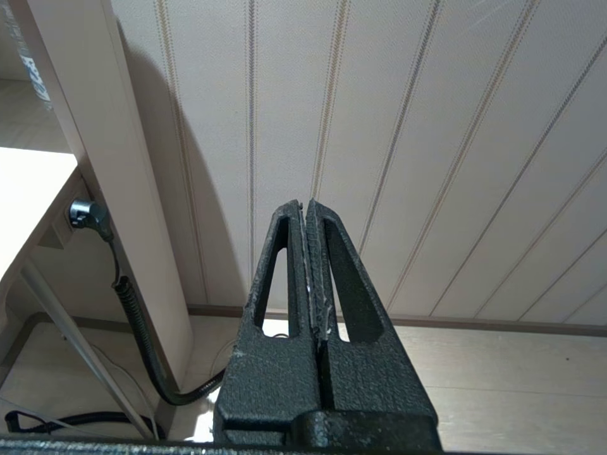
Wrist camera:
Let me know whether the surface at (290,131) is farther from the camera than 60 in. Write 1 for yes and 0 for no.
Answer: 0
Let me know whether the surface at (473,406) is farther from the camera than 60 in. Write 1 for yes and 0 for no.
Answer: 0
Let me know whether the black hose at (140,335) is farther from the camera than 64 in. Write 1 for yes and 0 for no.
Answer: 0
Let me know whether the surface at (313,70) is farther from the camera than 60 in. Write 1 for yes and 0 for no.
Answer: 0
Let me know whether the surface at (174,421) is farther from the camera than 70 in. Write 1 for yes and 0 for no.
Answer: 0
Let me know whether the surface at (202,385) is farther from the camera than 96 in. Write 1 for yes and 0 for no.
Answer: 0
